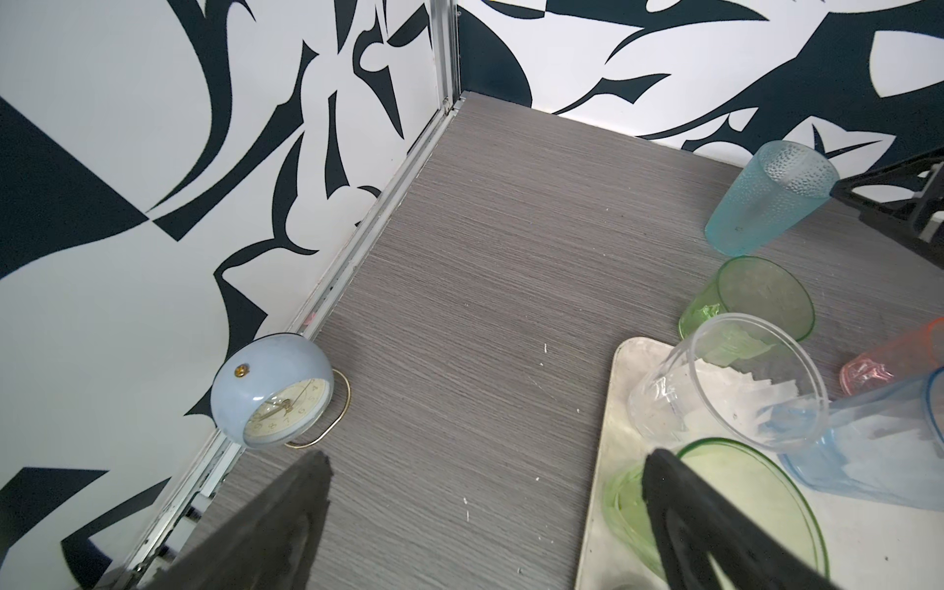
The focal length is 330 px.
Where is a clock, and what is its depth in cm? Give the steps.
Position in the image: (273, 384)
Endpoints: (219, 369), (323, 411)
Size in pixels = √((323 − 219)² + (411 − 369)²) = 112 px
Physical size ≈ 8.8 cm
Depth = focal length × physical size / size in pixels = 330 × 8.8 / 112 = 25.9 cm
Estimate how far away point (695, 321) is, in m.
0.33
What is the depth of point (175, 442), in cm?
32.5
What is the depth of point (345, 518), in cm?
29.2
